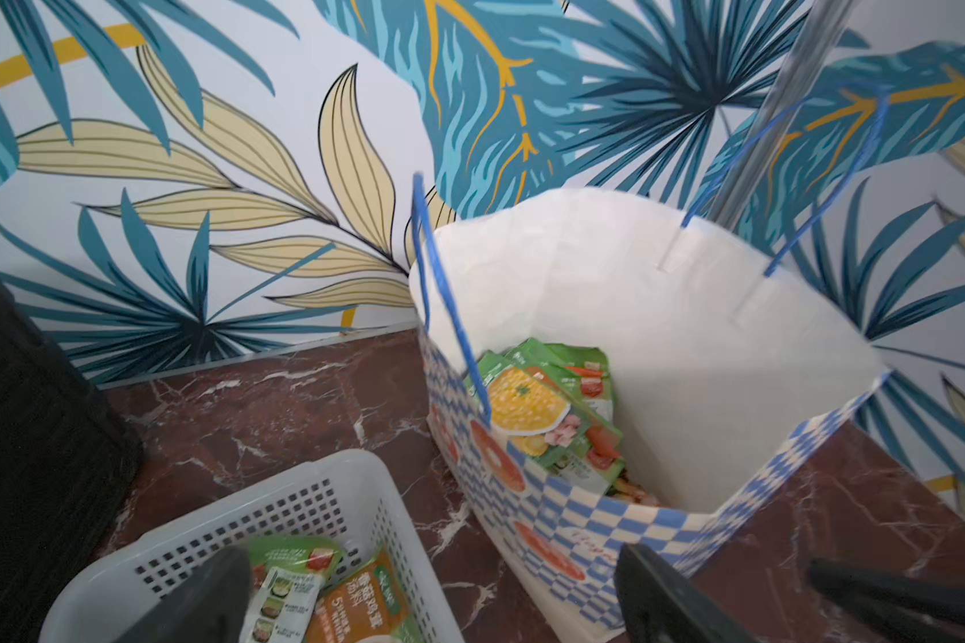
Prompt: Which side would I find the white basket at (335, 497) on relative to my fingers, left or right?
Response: Left

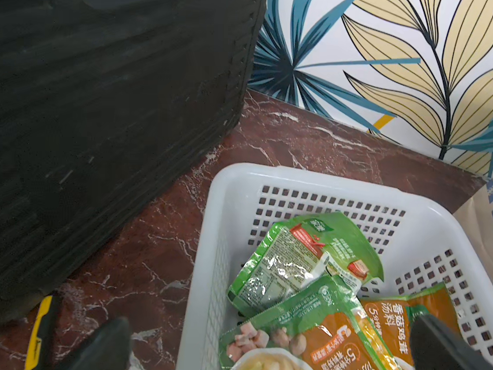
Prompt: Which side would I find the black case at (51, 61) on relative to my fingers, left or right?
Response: Left

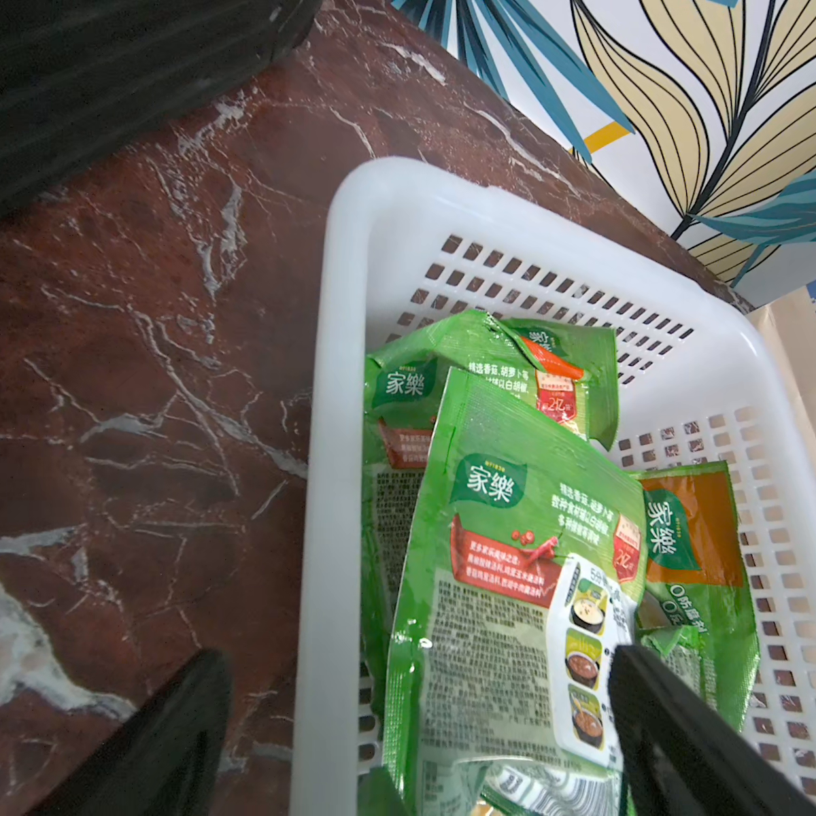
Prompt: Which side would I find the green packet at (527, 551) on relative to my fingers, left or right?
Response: Right

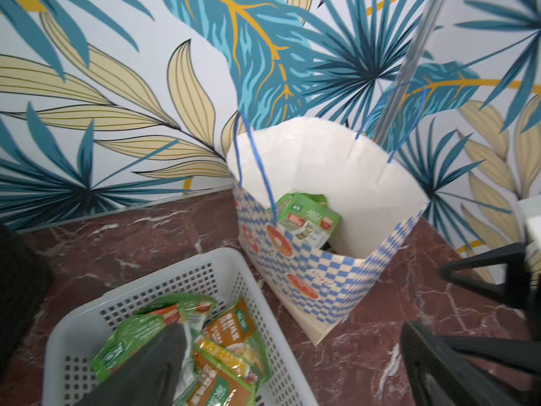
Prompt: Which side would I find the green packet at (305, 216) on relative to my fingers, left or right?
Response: Right

